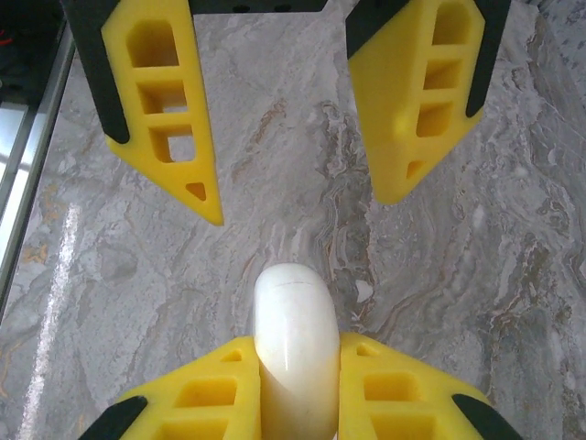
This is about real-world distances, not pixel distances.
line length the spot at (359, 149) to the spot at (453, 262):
16.0 cm
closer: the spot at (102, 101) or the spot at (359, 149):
The spot at (102, 101)
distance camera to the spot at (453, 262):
38.0 cm
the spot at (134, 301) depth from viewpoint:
28.7 cm
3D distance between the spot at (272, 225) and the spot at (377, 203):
12.0 cm
